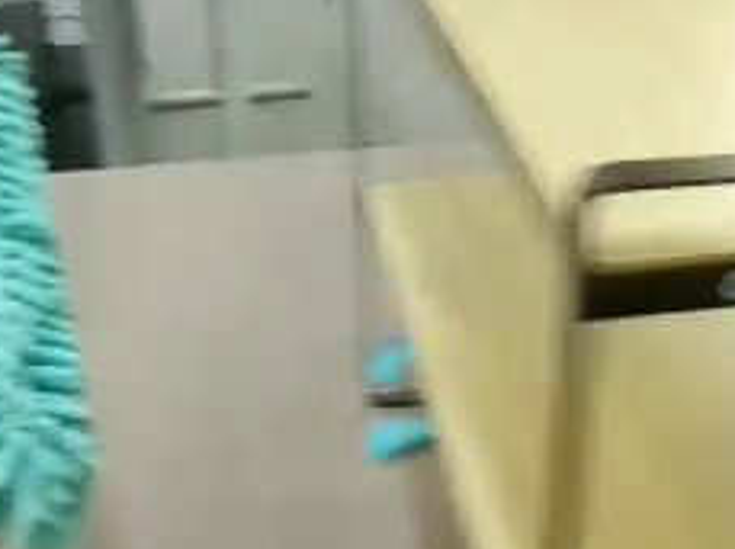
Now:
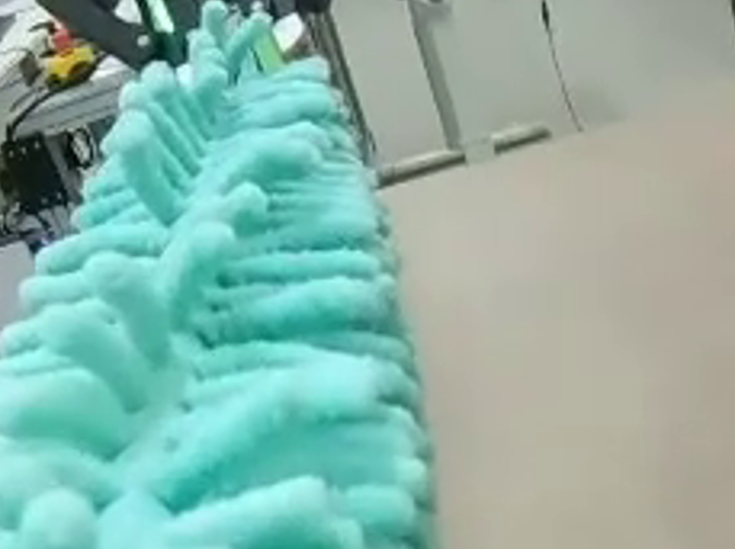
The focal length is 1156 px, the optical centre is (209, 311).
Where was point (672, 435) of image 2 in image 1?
[280, 401]
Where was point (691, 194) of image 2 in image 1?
[352, 224]
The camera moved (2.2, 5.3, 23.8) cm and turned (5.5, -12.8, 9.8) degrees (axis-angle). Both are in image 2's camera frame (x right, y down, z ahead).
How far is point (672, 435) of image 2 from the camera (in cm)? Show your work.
Match in image 1: (280, 401)
Lens distortion: too large to triangulate
Estimated depth ≈ 49.8 cm
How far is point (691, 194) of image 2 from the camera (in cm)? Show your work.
Match in image 1: (352, 224)
Lens distortion: too large to triangulate
Estimated depth ≈ 68.3 cm
